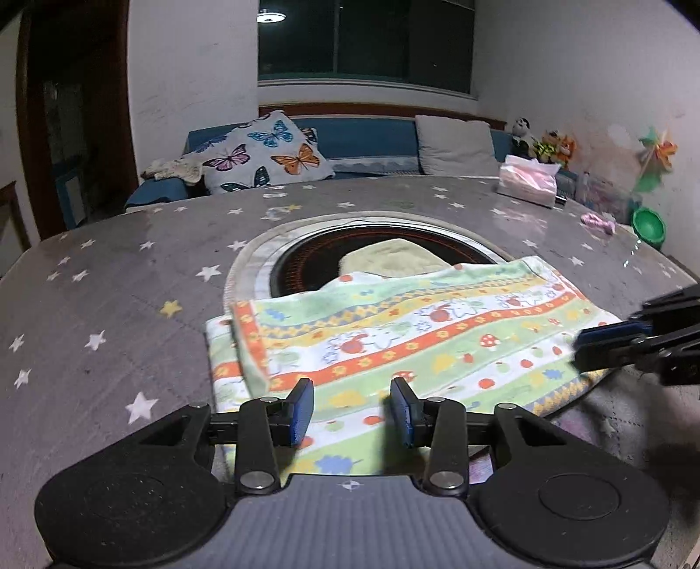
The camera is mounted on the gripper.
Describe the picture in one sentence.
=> A black gripper is in front of a colourful patterned cloth on a round table with a star-printed grey cover, with a sofa and cushions behind it.
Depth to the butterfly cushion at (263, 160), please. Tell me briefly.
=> 136.0 cm, roughly.
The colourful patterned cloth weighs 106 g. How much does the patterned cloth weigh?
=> 106 g
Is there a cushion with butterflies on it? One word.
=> Yes
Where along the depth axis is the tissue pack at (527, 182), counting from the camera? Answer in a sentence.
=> The tissue pack at (527, 182) sits about 52.6 cm away.
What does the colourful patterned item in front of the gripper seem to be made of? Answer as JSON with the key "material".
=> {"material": "fabric"}
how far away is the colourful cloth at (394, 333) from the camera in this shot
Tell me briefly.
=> Close to 20.8 cm.
